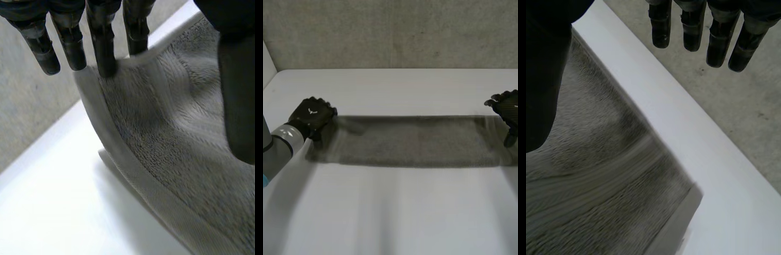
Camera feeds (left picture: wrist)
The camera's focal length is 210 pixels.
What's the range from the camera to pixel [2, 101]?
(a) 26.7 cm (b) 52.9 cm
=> b
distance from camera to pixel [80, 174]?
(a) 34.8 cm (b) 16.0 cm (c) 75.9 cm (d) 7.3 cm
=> a
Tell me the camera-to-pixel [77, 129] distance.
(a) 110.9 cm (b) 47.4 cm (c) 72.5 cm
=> b
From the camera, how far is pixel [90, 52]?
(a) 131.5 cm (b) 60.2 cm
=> b
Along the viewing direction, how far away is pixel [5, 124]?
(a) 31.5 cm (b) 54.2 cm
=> b
